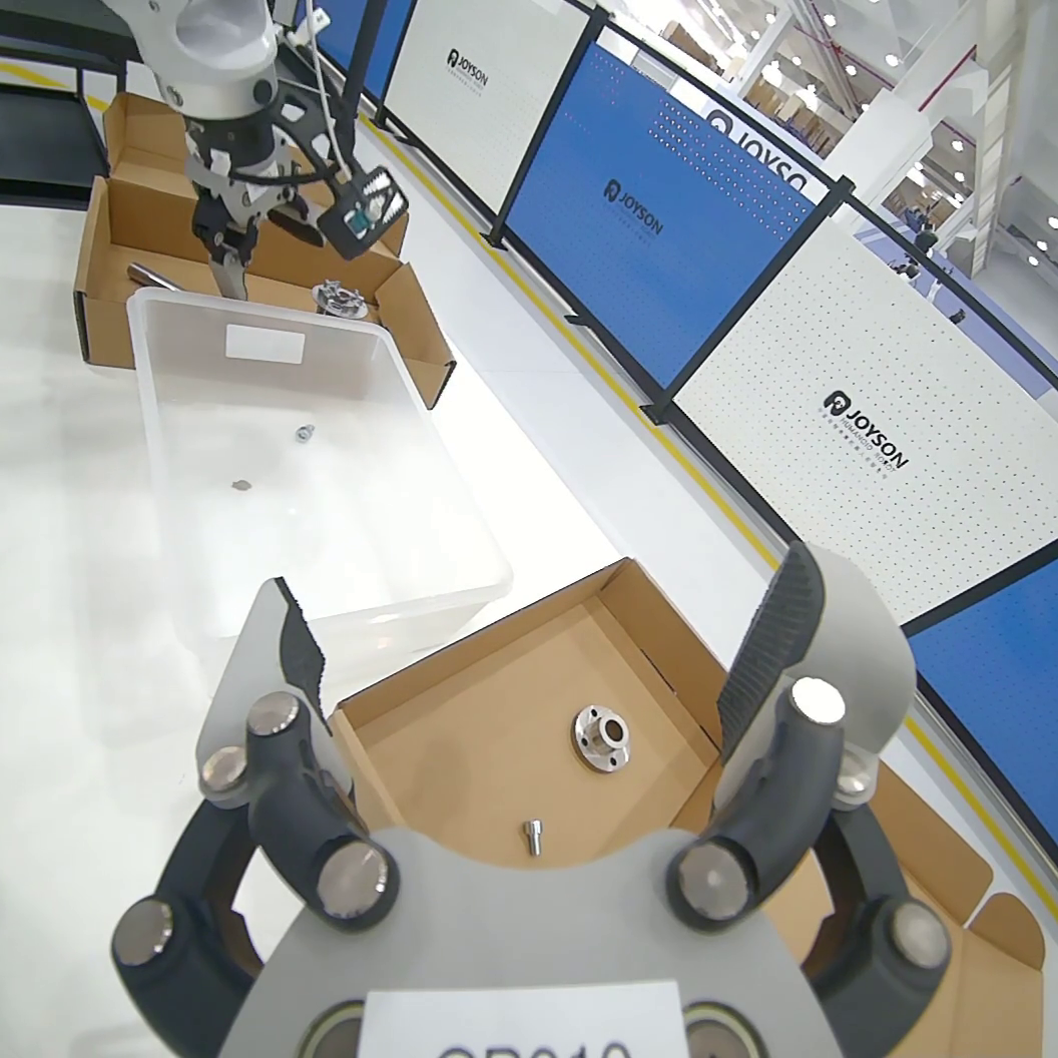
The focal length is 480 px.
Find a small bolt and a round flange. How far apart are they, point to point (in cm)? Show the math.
Small bolt: at (534, 837), depth ≈ 31.1 cm
Round flange: at (600, 737), depth ≈ 37.4 cm
Difference in the image plane ≈ 6.1 cm
Depth difference = 37.4 − 31.1 = 6.3 cm
Straight-line distance = √(difference in the image plane² + depth difference²) = √(6.1² + 6.3²) = 8.8 cm
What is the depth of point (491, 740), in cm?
34.4
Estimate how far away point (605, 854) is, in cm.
33.3
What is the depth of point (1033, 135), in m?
2.988
